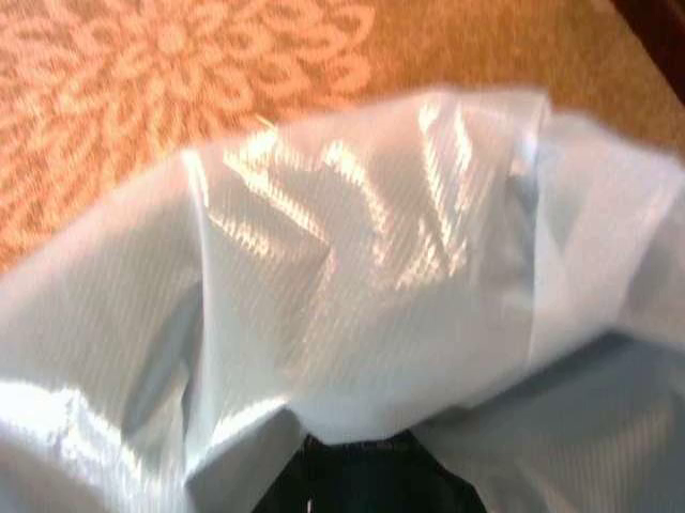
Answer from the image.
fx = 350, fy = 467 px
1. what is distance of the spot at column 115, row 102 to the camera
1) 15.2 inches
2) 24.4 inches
1
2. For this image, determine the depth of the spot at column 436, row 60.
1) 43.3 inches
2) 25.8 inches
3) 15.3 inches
3
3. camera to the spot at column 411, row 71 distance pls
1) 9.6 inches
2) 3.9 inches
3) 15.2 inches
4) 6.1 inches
3
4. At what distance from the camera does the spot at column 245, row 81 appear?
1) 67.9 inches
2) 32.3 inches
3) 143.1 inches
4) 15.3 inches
4
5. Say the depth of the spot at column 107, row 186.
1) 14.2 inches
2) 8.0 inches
1
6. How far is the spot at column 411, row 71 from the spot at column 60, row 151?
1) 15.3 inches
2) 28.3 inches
1
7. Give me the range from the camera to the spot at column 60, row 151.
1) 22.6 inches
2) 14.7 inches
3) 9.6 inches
2
